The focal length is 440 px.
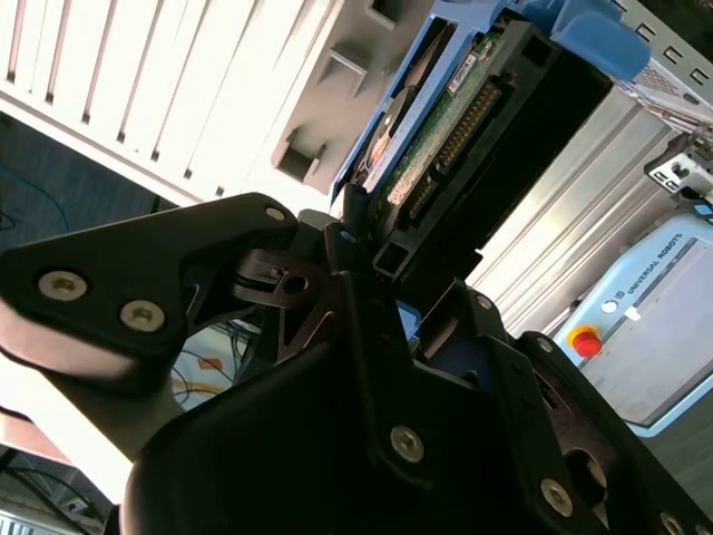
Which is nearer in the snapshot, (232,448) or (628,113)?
(232,448)

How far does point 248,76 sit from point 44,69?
21.6cm

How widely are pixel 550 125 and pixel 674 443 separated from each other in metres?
2.35

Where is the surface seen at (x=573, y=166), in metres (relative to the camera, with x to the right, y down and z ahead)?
(0.226, -0.102, 0.455)

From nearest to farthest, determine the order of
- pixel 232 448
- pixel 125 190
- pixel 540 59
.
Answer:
1. pixel 232 448
2. pixel 540 59
3. pixel 125 190

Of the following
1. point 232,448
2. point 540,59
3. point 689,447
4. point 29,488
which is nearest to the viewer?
point 232,448

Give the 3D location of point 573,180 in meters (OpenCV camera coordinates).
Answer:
(0.229, -0.089, 0.461)

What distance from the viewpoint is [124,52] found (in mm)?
436

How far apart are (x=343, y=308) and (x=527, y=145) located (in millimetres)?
64

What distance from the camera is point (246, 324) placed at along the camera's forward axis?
137.1 cm

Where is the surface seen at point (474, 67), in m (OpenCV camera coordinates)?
(0.032, -0.053, 0.118)

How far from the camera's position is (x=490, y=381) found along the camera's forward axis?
9.5 cm

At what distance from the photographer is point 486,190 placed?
118 mm

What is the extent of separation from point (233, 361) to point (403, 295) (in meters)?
1.54

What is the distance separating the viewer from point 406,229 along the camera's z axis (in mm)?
125

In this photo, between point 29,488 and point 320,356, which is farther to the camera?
point 29,488

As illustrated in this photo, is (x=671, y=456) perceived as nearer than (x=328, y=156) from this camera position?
No

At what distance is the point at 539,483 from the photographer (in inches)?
2.86

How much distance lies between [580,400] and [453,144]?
0.234 feet

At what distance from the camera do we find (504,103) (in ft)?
0.36

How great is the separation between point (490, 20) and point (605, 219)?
43.5 centimetres

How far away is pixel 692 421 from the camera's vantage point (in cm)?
181.0

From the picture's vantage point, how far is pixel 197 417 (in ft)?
0.21
